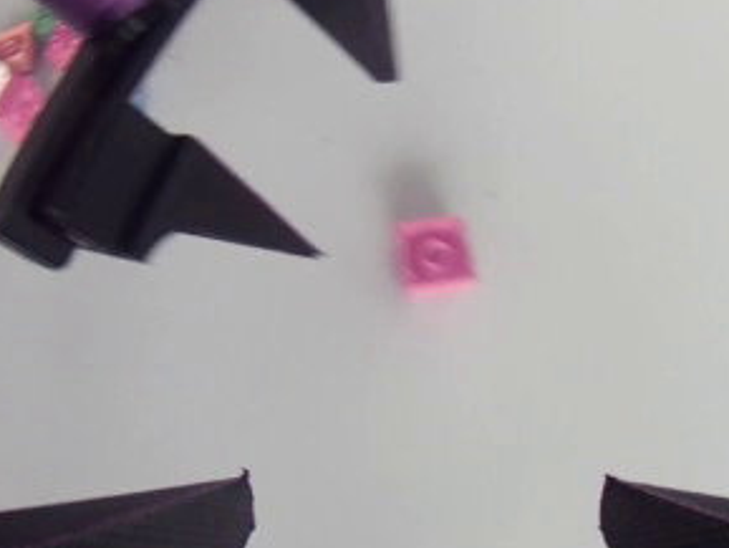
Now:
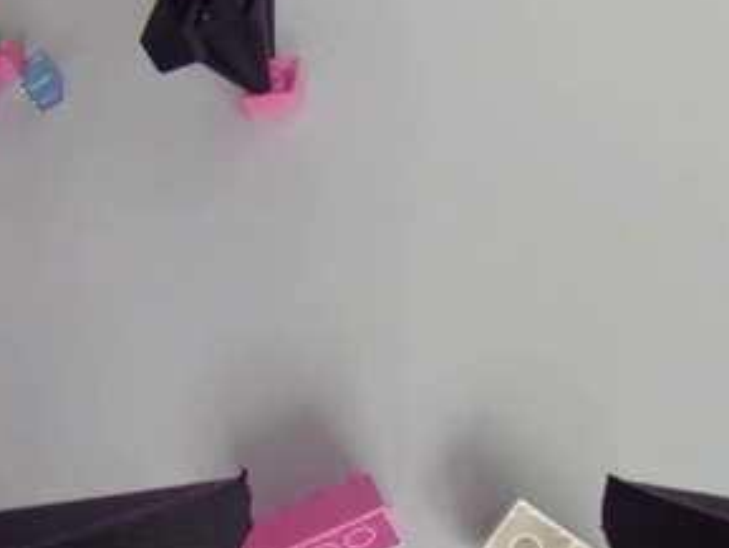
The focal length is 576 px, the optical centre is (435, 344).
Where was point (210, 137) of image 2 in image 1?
[325, 271]
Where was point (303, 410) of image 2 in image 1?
out of view
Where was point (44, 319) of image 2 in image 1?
[87, 438]
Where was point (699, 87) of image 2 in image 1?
out of view
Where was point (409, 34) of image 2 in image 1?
[589, 197]
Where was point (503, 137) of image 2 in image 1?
[655, 383]
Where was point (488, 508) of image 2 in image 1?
out of view
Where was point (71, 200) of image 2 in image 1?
[136, 290]
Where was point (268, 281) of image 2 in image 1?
[364, 497]
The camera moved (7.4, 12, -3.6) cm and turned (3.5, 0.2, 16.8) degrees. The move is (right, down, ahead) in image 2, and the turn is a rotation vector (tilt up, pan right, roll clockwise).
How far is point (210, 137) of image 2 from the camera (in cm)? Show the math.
Same point in image 1: (325, 271)
Lens distortion: too large to triangulate
Estimated depth ≈ 30.6 cm
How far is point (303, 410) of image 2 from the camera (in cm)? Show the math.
Same point in image 1: out of view, so can't triangulate
Estimated depth ≈ 25.9 cm
